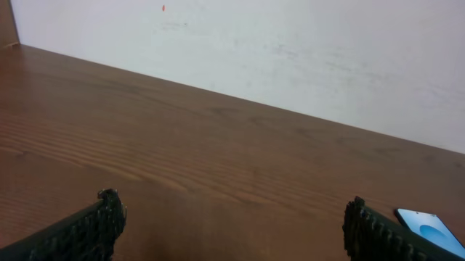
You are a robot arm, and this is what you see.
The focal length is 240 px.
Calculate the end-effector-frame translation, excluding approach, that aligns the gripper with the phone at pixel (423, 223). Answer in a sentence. Go 29.1 cm to the right and 21.4 cm down.
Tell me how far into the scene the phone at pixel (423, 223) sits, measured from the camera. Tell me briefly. 35.9 cm.
